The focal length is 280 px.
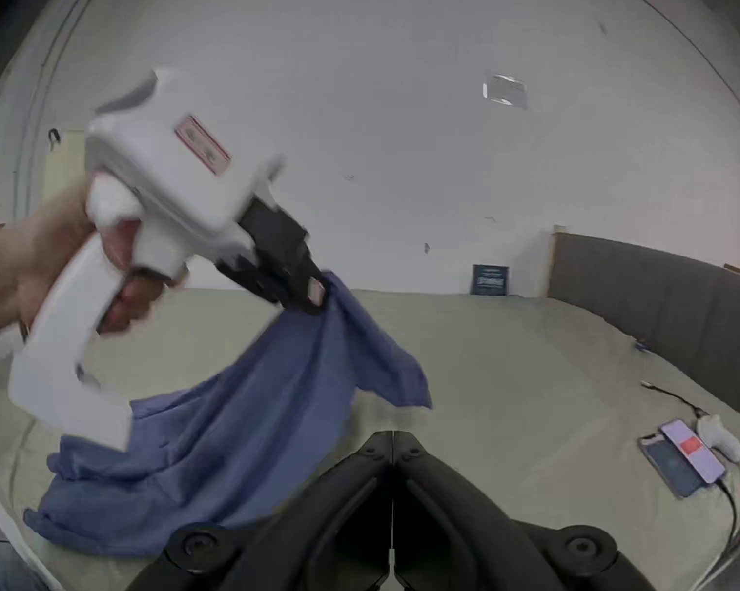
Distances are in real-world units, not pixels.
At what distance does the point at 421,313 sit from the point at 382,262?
1.253 ft

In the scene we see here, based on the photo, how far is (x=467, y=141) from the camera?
1018 mm

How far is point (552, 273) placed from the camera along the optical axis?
1053 millimetres

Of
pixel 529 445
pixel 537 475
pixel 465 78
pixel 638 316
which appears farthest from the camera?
pixel 465 78

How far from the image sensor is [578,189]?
3.385 ft

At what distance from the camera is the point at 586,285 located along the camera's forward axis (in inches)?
31.88

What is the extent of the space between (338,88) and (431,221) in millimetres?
710

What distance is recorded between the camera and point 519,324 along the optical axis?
29.17 inches

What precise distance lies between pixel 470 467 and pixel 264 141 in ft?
4.25

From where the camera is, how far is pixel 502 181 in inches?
41.56

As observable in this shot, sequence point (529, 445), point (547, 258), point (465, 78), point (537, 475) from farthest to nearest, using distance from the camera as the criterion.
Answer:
point (547, 258)
point (465, 78)
point (529, 445)
point (537, 475)

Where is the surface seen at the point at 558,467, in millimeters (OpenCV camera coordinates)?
(246, 227, 261)

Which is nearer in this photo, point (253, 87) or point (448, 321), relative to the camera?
point (448, 321)

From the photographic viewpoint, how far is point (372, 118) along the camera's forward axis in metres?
1.01

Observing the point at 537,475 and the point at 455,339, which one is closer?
the point at 537,475

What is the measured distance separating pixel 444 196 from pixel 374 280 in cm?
46.5

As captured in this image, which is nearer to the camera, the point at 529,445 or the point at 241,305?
the point at 529,445

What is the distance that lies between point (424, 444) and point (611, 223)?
1.52 meters

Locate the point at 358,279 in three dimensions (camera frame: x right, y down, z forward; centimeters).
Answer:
(-5.2, -6.8, 118.4)

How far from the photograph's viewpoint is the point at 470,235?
1.13m

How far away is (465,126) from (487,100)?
182 mm

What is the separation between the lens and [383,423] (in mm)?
374

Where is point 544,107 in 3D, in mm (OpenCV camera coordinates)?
(787, -911, 939)
